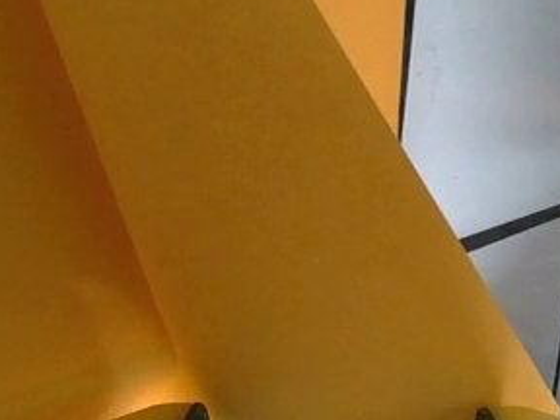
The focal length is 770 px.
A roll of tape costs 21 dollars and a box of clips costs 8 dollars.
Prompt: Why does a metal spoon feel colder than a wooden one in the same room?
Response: Metal conducts heat away from your hand faster than wood does.

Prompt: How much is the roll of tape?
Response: The roll of tape costs 21 dollars.

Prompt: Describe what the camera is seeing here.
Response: A smooth orange-yellow sheet or panel is very close to the camera and covers most of the view, with a darker fold or edge running down its left part. On the right, a pale surface divided by black lines shows behind it. Small dark tips, probably part of the gripper, poke in along the bottom edge.

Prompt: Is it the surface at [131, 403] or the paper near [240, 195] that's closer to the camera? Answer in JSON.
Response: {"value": "paper near [240, 195]"}

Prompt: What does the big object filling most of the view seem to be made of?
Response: It seems to be made of paper or thin card.

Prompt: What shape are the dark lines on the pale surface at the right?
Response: Straight, narrow strips

